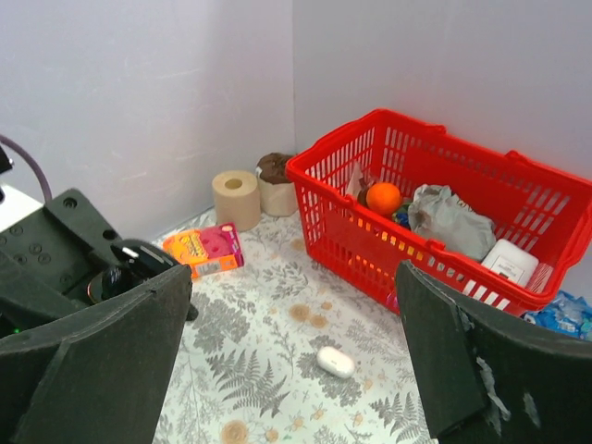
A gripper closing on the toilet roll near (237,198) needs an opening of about 102 mm.
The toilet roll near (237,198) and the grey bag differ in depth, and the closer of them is the grey bag.
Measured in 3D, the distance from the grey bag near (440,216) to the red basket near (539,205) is 183 mm.
